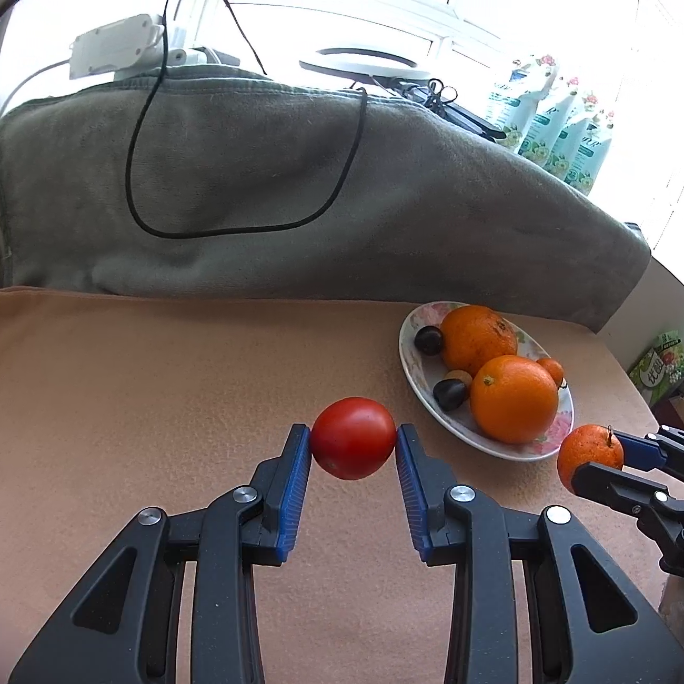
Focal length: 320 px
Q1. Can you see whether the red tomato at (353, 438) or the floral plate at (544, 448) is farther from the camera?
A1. the floral plate

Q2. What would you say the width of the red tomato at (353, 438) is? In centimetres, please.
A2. My estimate is 3 centimetres.

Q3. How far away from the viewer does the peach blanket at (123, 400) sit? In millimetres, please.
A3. Maybe 181 millimetres.

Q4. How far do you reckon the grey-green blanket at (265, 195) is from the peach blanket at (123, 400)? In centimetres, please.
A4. About 18 centimetres apart.

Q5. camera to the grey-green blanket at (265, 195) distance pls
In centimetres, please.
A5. Its depth is about 21 centimetres.

